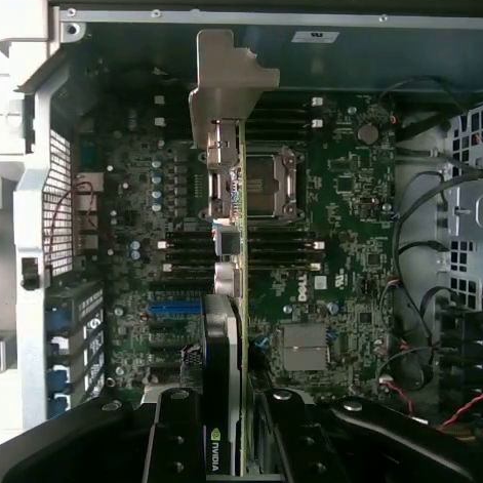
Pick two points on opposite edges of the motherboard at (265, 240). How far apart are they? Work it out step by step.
Actual size ~ 30.0 cm
Edge pixels: (79, 244), (389, 239)
Size in the image = sqrt((389 - 79)**2 + (244 - 239)**2) = 310 px
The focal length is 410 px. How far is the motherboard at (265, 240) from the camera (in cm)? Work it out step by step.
Depth = focal length * actual size / size in the image = 410 * 30.0 / 310 = 39.7 cm
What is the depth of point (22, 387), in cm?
24.2
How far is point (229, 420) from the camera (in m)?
0.133
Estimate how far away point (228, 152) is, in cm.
14.7
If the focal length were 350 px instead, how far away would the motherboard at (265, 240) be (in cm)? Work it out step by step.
Depth = focal length * actual size / size in the image = 350 * 30.0 / 310 = 33.9 cm
